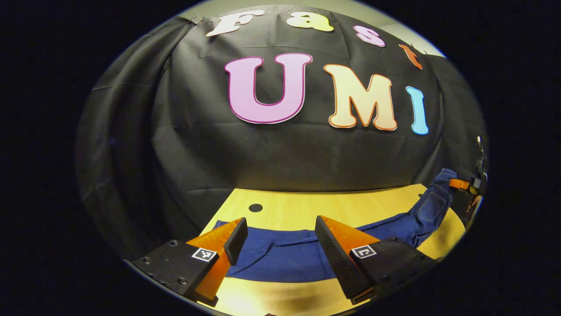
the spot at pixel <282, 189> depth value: 24 inches
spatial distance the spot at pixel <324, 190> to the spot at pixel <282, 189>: 7 inches
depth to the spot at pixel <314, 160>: 21 inches
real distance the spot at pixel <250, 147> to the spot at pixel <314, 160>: 10 inches
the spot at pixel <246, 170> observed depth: 23 inches
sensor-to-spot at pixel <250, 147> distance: 21 inches
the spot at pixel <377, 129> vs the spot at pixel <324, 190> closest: The spot at pixel <377, 129>
